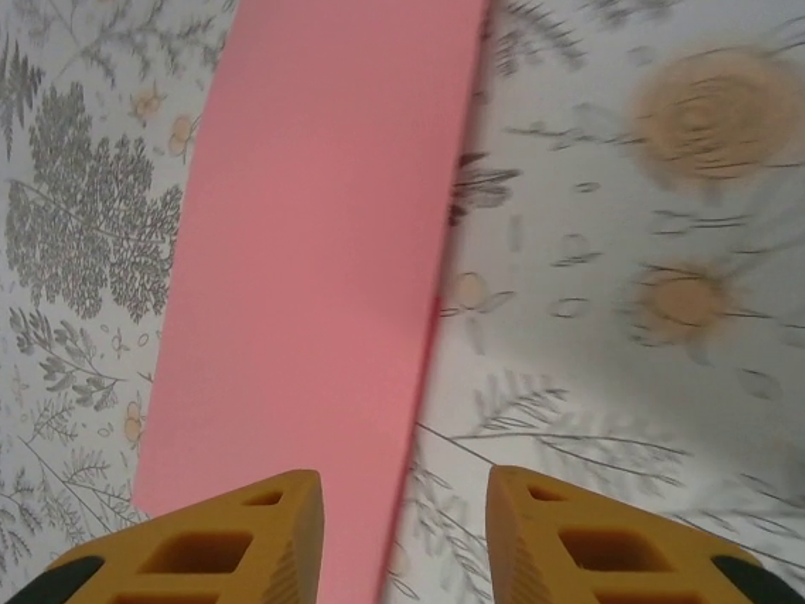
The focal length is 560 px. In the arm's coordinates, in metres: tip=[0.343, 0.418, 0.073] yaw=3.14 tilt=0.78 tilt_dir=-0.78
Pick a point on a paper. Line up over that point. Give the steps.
Paper: pixel (331, 210)
Going straight down, the gripper lands at: (523, 443)
Gap right in the picture: about -0.053 m
Gap up in the picture: about 0.061 m
Picture right, in the arm's axes = (cos(yaw), sin(yaw)) = (cos(3.14), sin(3.14)) = (-1.000, 0.002)
Picture up, in the arm's axes = (-sin(yaw), cos(yaw)) = (-0.002, -1.000)
Move = gap right * picture right + gap up * picture up = -0.053 * (-1.000, 0.002) + 0.061 * (-0.002, -1.000) = (0.053, -0.061) m
Target = tip + move = (0.343, 0.418) + (0.053, -0.061) = (0.396, 0.357) m
Distance to move = sqrt(0.053^2 + (-0.061)^2) = 0.081 m
Lined up already (within 0.02 m)? 0.081 >= 0.02, so no
